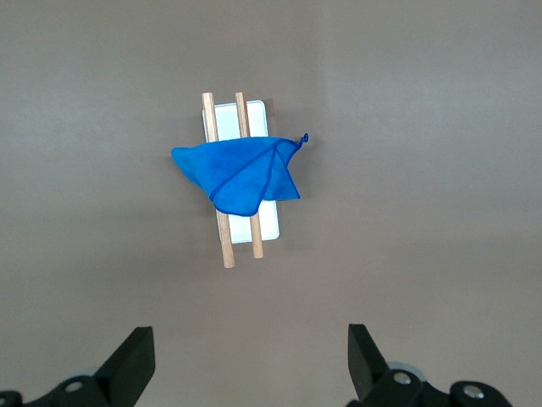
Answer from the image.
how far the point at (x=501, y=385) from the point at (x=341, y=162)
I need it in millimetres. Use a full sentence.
The actual distance between the point at (x=501, y=385) and the point at (x=341, y=162) is close to 537 mm.

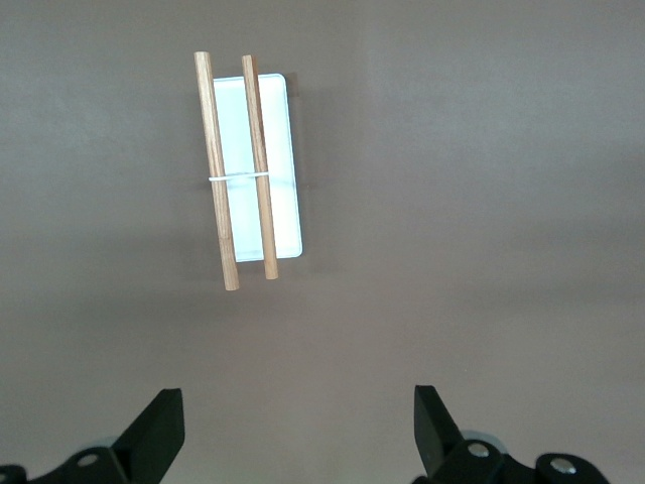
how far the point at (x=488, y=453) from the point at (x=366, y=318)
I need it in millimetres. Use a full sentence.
The actual distance between the point at (x=488, y=453) and the point at (x=366, y=318) is close to 468 mm.

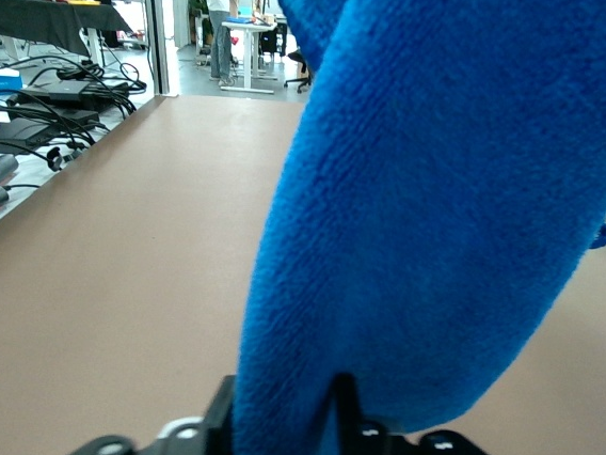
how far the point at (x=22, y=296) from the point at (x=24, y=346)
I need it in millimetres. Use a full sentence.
The actual distance between the point at (x=22, y=296) and the point at (x=24, y=346) is close to 86 mm.

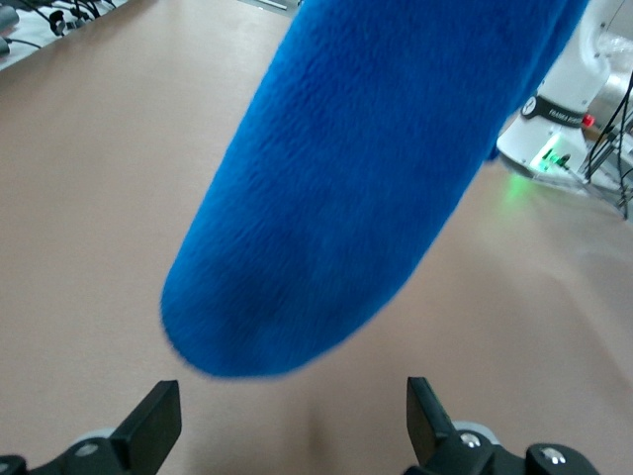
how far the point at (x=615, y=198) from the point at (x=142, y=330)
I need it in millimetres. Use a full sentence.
The actual distance between the point at (x=615, y=198) and the point at (x=142, y=330) is close to 1039 mm.

